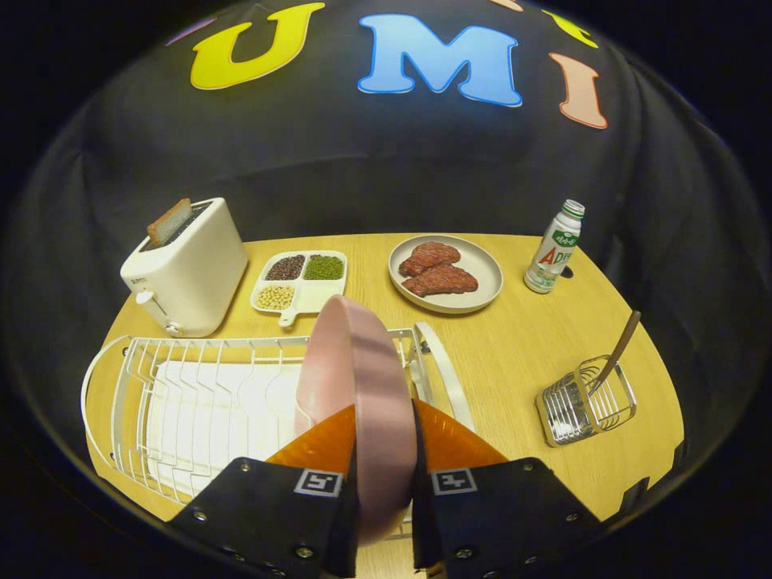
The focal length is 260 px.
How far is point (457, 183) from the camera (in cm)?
54.3
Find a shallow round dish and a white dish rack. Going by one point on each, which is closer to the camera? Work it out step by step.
Shallow round dish: at (478, 262), depth ~ 49.0 cm
White dish rack: at (203, 396), depth ~ 26.0 cm
Comparison: 26.0 < 49.0
Answer: white dish rack
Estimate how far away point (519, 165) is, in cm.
50.0
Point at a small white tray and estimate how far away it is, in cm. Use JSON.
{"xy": [314, 290], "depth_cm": 41.8}
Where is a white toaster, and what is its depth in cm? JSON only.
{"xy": [181, 276], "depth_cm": 26.3}
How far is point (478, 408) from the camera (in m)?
0.273
